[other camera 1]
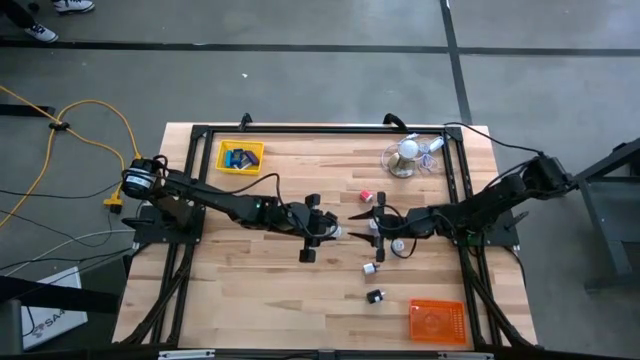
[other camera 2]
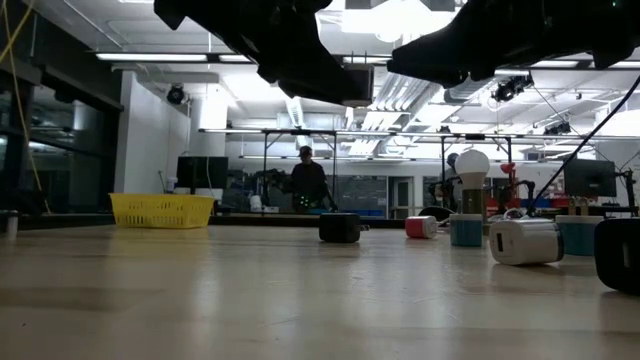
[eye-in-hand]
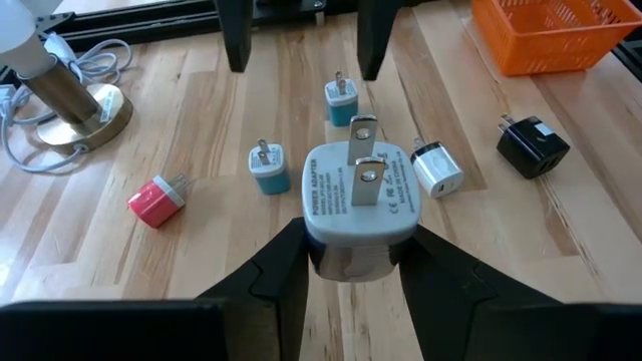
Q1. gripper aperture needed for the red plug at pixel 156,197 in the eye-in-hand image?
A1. Approx. 3.4 centimeters.

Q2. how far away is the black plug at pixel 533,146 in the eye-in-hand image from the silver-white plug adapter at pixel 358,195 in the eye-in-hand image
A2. Approx. 23.8 centimeters.

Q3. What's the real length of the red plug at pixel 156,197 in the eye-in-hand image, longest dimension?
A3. Approx. 5.3 centimeters.

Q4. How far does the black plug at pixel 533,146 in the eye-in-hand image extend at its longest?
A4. Approx. 5.8 centimeters.

